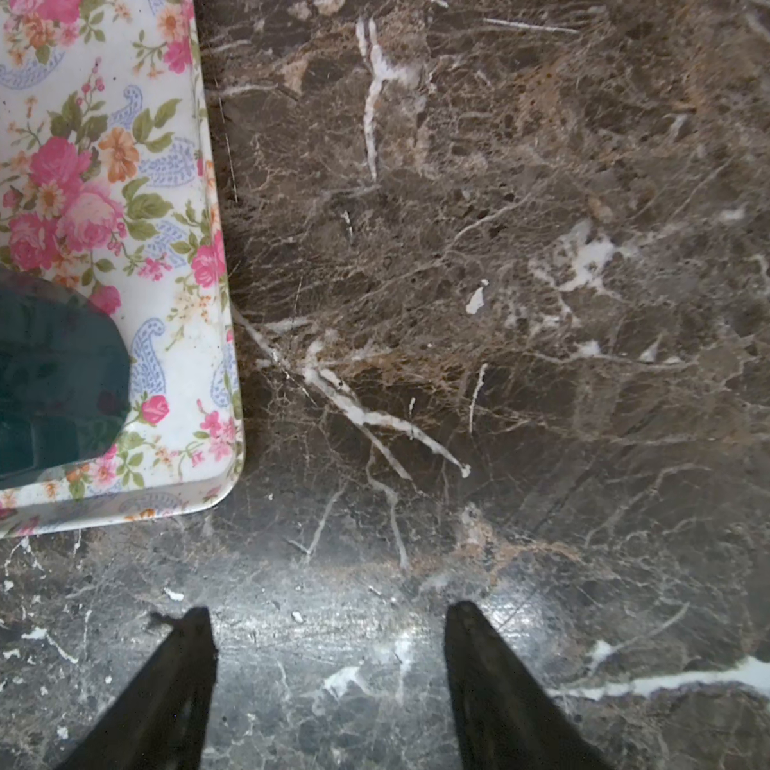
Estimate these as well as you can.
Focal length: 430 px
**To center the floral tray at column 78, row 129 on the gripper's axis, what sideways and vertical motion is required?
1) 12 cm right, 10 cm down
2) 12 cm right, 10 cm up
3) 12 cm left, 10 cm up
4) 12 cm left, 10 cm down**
3)

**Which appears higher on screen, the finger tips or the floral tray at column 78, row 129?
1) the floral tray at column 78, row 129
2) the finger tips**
1)

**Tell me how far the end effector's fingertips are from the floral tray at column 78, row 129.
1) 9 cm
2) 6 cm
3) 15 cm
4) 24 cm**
4)

